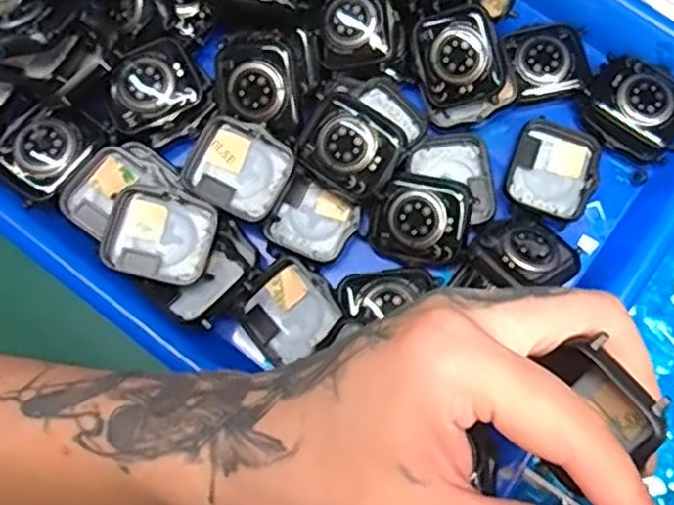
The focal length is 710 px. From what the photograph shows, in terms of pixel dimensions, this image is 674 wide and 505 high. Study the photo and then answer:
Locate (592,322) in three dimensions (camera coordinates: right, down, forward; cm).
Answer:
(7.2, 2.0, 19.6)

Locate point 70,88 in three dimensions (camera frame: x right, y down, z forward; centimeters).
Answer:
(-11.1, -7.0, 30.6)

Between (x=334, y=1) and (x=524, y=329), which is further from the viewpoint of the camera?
(x=334, y=1)

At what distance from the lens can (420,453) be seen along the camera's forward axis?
0.186m

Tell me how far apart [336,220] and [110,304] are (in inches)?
3.97

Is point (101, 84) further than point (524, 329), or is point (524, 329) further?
point (101, 84)

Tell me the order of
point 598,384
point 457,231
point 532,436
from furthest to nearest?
point 457,231 > point 598,384 > point 532,436

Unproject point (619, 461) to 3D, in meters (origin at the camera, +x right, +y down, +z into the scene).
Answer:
(0.073, 0.054, 0.181)

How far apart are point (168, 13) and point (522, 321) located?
217mm

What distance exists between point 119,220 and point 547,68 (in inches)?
7.86

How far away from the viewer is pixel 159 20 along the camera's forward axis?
0.320 meters

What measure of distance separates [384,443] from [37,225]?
0.640ft

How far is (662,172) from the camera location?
30.9 centimetres

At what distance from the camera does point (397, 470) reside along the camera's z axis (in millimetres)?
188

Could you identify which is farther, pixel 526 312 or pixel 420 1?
pixel 420 1

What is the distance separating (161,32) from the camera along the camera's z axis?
321 millimetres

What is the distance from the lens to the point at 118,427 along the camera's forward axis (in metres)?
0.229

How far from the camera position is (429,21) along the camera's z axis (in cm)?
31.0

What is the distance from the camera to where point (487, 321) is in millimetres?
200

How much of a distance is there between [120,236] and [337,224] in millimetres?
92

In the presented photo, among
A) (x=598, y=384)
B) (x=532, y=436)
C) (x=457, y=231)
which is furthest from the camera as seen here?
(x=457, y=231)

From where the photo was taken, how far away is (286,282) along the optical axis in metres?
0.315

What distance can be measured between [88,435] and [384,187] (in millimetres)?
146
